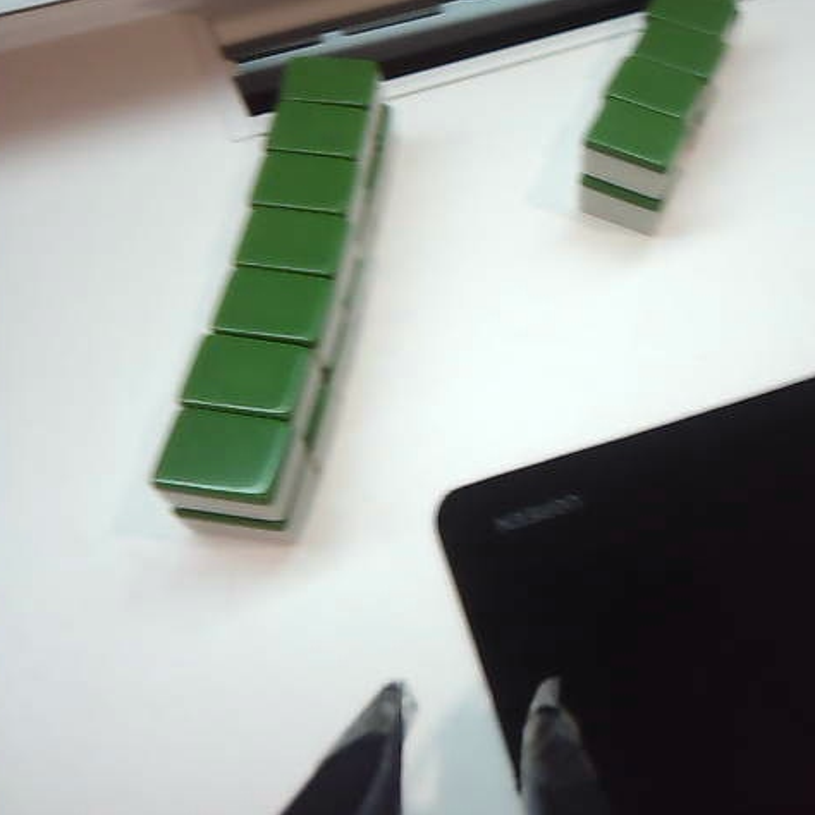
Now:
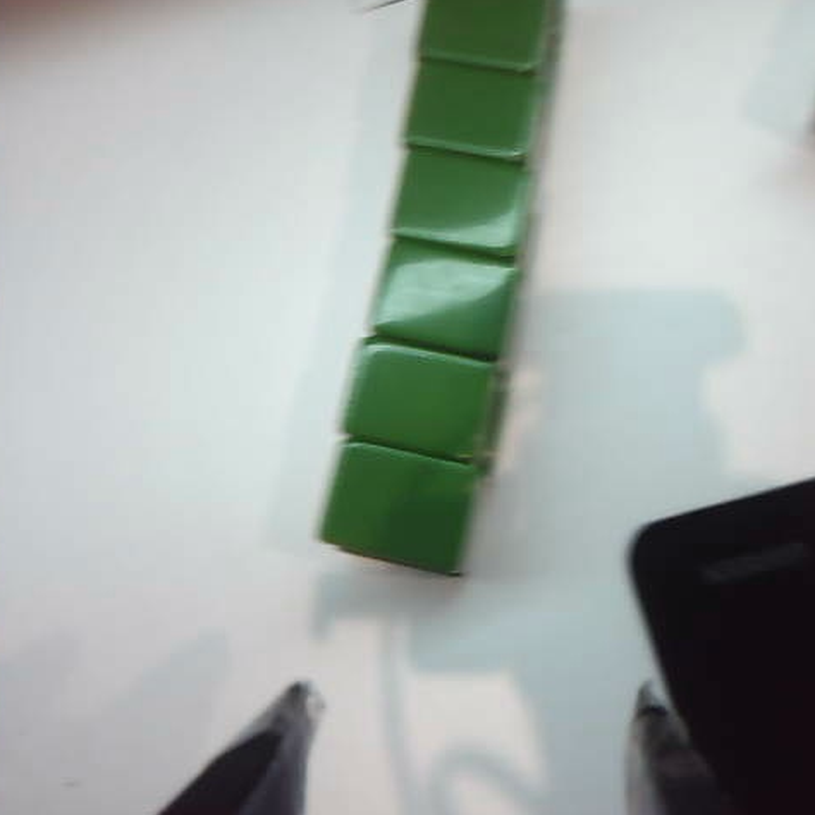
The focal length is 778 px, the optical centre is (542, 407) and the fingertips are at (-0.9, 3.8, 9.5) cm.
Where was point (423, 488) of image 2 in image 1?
[248, 436]
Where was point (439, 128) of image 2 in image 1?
[279, 195]
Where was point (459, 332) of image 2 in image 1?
[285, 326]
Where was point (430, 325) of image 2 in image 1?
[261, 321]
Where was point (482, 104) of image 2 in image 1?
[315, 178]
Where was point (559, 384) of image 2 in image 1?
[380, 390]
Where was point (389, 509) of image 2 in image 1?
[218, 454]
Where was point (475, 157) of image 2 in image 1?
[306, 211]
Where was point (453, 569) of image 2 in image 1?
[275, 510]
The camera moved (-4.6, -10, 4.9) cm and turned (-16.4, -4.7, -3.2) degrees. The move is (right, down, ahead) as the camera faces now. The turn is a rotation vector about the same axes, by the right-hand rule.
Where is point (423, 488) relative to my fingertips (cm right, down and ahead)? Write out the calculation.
In image 1: (248, 436)
Lens distortion: small
With the camera's turn undone = (248, 436) rotated by (16.4, 4.7, 3.2) degrees = (316, 196)
Shift in y = 196 − 488 = -292 px
Pixels from centre = 196 − 407 = -211 px
Depth = (focal length × move down − pixels from centre × move ahead) ÷ shift = (778 × (-10) − (-211) × 4.9) ÷ (-292) = (-7780 − (-1033.9)) ÷ (-292) = -6746.1 ÷ (-292) = 23.1 cm
Right of the camera = (x − centre x) × depth ÷ focal length = (423 − 542) × 23.1 ÷ 778 = -3.5 cm
Down from the camera = (y − centre y) × depth ÷ focal length = (488 − 407) × 23.1 ÷ 778 = 2.4 cm
From the fingertips = (right, down, depth) − fingertips = (-3.5, 2.4, 23.1) − (-0.9, 3.8, 9.5) = (-2.6, -1.4, 13.6) cm
Between the fingers? no
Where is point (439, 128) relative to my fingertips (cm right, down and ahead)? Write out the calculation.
In image 1: (279, 195)
Lens distortion: small
With the camera's turn undone = (279, 195) rotated by (16.4, 4.7, 3.2) degrees = (339, -78)
Shift in y = -78 − 128 = -206 px
Pixels from centre = -78 − 407 = -485 px
Depth = (focal length × move down − pixels from centre × move ahead) ÷ shift = (778 × (-10) − (-485) × 4.9) ÷ (-206) = (-7780 − (-2376.5)) ÷ (-206) = -5403.5 ÷ (-206) = 26.2 cm
Right of the camera = (x − centre x) × depth ÷ focal length = (439 − 542) × 26.2 ÷ 778 = -3.5 cm
Down from the camera = (y − centre y) × depth ÷ focal length = (128 − 407) × 26.2 ÷ 778 = -9.4 cm
From the fingertips = (right, down, depth) − fingertips = (-3.5, -9.4, 26.2) − (-0.9, 3.8, 9.5) = (-2.6, -13.2, 16.7) cm
Between the fingers? no
